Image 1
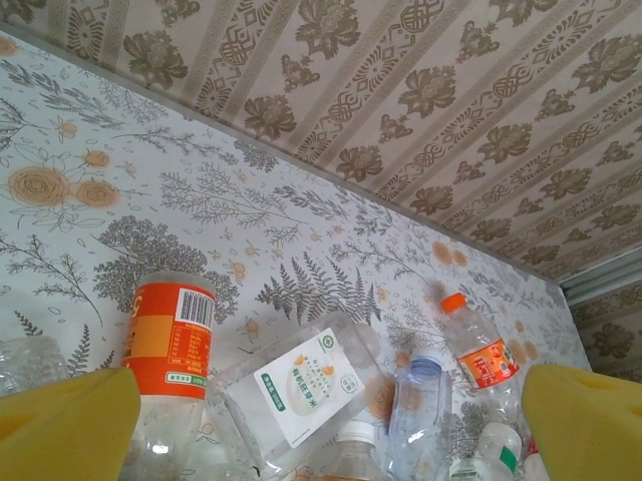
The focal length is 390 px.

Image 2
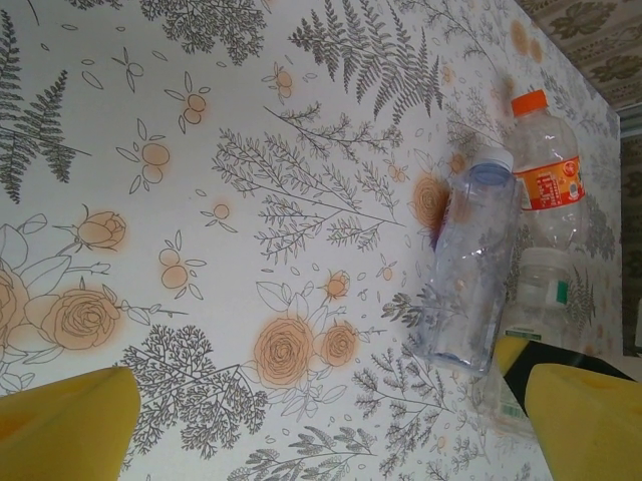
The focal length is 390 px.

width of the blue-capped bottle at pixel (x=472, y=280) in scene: 5.8 centimeters
